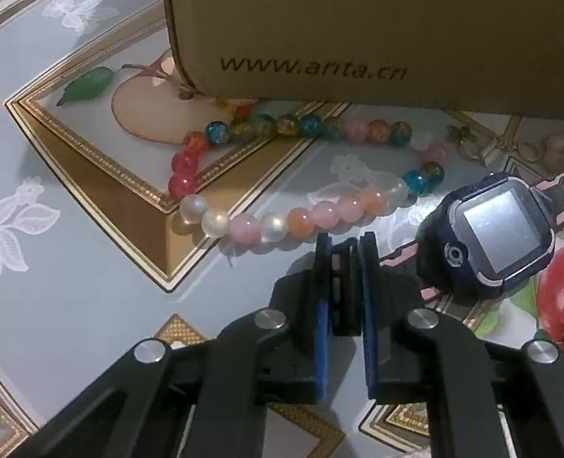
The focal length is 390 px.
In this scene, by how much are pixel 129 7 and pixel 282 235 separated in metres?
0.16

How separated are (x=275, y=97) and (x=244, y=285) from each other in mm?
80

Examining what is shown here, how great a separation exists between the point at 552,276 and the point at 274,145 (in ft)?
0.41

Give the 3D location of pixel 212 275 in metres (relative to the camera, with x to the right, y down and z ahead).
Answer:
(-0.023, 0.016, 0.127)

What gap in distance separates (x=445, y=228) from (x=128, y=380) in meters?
0.10

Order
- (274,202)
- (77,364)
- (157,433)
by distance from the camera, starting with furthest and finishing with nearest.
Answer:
(274,202), (77,364), (157,433)

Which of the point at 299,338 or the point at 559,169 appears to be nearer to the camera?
the point at 299,338

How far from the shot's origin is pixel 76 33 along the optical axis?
0.17 metres

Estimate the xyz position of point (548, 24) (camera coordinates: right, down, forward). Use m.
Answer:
(0.102, -0.075, 0.107)

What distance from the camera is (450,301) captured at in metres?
0.12

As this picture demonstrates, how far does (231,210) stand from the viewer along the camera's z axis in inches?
5.37

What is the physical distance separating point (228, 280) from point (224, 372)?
0.184 feet

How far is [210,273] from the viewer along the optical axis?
0.417 ft

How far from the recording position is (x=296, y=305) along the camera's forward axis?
9.3cm

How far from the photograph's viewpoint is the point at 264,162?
0.477 ft

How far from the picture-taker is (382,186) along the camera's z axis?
14.3 cm

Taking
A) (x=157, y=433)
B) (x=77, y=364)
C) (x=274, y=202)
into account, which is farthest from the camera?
(x=274, y=202)

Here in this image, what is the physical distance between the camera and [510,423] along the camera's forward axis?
0.07m

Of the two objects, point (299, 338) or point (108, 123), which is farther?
point (108, 123)

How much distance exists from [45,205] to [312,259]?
0.10 m

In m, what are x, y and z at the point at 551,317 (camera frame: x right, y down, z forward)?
(0.101, 0.040, 0.122)

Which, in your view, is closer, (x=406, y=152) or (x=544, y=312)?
(x=544, y=312)

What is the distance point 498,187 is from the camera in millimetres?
122
